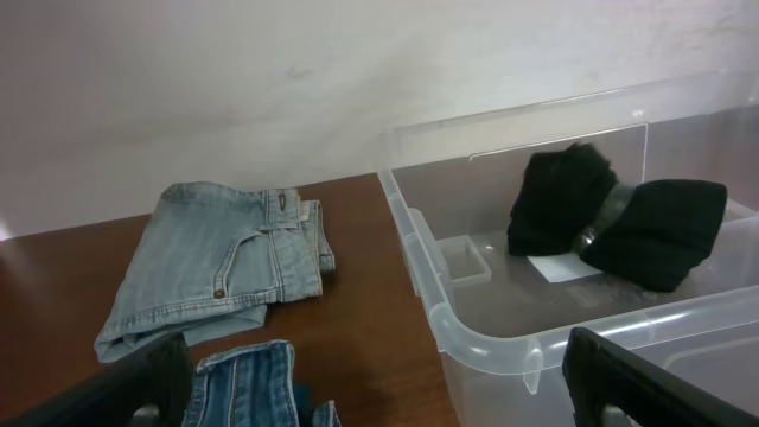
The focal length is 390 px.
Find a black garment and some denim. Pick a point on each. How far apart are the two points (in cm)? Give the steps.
Black garment: at (655, 243), depth ≈ 30.9 cm
Denim: at (233, 254), depth ≈ 39.4 cm
Gap in the image plane ≈ 37.4 cm
Depth gap = 39.4 − 30.9 = 8.5 cm
Distance = √(gap in the image plane² + depth gap²) = √(37.4² + 8.5²) = 38.4 cm
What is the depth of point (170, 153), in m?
0.586
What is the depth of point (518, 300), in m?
0.342
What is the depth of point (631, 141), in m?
0.419
